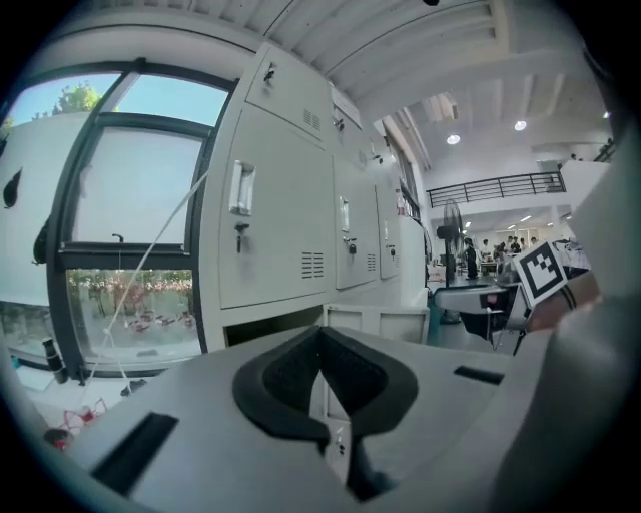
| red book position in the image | Not in this picture |
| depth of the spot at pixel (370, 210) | 58.6 centimetres |
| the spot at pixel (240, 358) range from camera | 6.1 centimetres |
